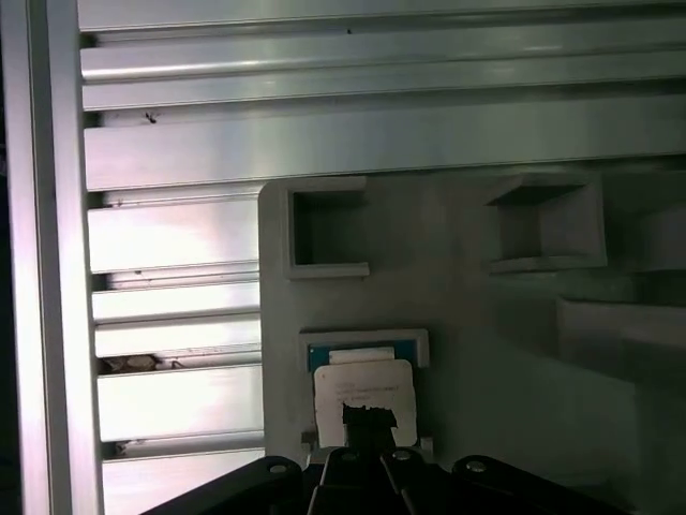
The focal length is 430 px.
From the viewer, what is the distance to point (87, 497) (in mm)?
197

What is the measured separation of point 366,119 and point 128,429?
188 millimetres

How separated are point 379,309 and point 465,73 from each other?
4.96 inches

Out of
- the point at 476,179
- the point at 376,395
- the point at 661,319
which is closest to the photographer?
the point at 661,319

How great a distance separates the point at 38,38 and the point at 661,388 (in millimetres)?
308

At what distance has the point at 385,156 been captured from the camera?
208mm

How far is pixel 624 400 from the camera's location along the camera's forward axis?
202 mm

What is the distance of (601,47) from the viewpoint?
21.5 cm

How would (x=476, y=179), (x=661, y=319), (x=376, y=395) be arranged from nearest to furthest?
(x=661, y=319), (x=376, y=395), (x=476, y=179)

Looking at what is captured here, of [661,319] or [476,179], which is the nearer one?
[661,319]

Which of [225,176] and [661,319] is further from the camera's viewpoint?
[225,176]

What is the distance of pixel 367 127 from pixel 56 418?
203 mm

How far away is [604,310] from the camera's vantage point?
0.563 ft

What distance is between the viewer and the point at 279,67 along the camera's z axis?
21.0cm

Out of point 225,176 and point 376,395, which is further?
point 225,176

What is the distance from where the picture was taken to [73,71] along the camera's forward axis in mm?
205

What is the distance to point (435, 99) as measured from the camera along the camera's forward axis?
212mm

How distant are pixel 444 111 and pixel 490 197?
5.1cm

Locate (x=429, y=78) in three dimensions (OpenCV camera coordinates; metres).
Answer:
(0.044, -0.093, 0.212)

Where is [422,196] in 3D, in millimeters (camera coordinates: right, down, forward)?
(39, -32, 203)

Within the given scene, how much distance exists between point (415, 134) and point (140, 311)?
6.24 inches

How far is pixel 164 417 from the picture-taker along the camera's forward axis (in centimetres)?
20.1

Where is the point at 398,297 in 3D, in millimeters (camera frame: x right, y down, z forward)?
(27, 16, 200)
